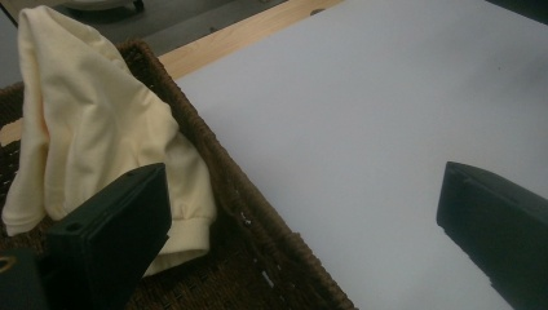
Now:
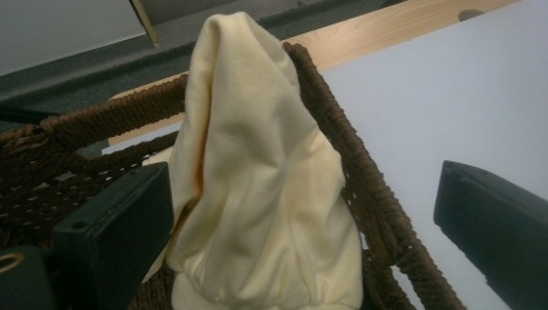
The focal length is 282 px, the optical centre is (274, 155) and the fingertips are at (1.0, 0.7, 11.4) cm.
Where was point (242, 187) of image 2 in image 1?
[77, 124]
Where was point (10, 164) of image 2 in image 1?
out of view
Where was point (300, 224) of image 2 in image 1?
[145, 157]
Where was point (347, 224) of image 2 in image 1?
[192, 158]
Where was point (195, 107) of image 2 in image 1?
[28, 73]
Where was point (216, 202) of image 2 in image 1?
[64, 140]
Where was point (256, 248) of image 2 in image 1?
[97, 166]
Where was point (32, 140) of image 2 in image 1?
out of view
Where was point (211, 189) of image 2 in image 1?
[54, 130]
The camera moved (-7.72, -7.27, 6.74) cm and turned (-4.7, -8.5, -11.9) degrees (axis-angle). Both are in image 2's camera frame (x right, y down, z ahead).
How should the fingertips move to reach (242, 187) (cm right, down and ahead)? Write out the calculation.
Match in image 1: (77, 124)
Lens distortion: small
Corrected for the turn = (77, 124) rotated by (4.7, 8.5, 11.9) degrees = (143, 71)
Parallax in y = 71 - 187 = -116 px
Pixels from centre = 71 - 155 = -84 px
Depth = (focal length × move down - pixels from centre × move ahead) / parallax = (282 × (-7.27) - (-84) × 6.74) / (-116) = (-2050.14 - (-566.16)) / (-116) = -1483.98 / (-116) = 12.8 cm
Right of the camera = (x - centre x) × depth / focal length = (242 - 274) × 12.8 / 282 = -1.5 cm
Down from the camera = (y - centre y) × depth / focal length = (187 - 155) × 12.8 / 282 = 1.5 cm
From the fingertips = (right, down, depth) - fingertips = (-1.5, 1.5, 12.8) - (1.0, 0.7, 11.4) = (-2.5, 0.8, 1.4) cm
Would closing now pinch that exact spot? maybe
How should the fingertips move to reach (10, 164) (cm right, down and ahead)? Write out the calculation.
Match in image 1: out of view, so can't triangulate
Estimated depth ≈ 17.7 cm
Right of the camera = (x - centre x) × depth / focal length = (10 - 274) × 17.7 / 282 = -16.6 cm
Down from the camera = (y - centre y) × depth / focal length = (164 - 155) × 17.7 / 282 = 0.6 cm
From the fingertips = (right, down, depth) - fingertips = (-16.6, 0.6, 17.7) - (1.0, 0.7, 11.4) = (-17.6, -0.1, 6.3) cm
Would closing now pinch that exact spot? no
